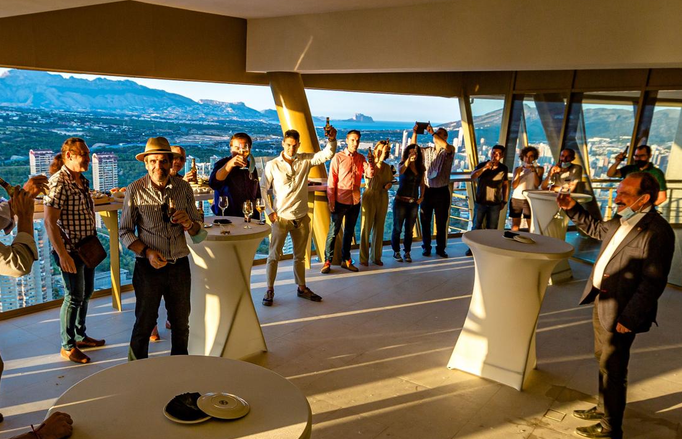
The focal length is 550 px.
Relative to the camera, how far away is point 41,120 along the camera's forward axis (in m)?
6.02

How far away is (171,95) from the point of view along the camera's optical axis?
776 centimetres

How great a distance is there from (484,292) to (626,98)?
5.05 m

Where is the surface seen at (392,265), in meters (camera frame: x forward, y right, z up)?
(8.36, 0.70, -0.71)

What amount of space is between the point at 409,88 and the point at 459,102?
0.99 meters

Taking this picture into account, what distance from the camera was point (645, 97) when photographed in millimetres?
8177

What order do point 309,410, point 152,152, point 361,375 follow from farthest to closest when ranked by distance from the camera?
point 361,375 > point 152,152 > point 309,410

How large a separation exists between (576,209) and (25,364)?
437 cm

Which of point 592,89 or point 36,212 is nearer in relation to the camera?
point 36,212

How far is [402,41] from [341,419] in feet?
17.5

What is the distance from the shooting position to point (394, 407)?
3940mm

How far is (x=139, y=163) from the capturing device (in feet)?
23.1

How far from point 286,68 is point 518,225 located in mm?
3992

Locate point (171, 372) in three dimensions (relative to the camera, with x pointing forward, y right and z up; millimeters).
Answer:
(1927, -633, -572)

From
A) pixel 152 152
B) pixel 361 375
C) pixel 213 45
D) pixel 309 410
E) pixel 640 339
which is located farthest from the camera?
pixel 213 45

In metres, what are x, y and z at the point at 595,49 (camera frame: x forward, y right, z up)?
(6.77, 2.63, 1.76)

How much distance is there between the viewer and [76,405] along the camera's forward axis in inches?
63.6

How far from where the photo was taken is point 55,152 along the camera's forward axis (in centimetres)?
458

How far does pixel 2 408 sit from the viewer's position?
11.0 ft

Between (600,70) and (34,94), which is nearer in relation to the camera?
(34,94)

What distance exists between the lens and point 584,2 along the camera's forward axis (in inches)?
267

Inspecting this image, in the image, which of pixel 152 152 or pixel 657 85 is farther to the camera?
pixel 657 85

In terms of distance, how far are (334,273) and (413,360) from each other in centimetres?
303
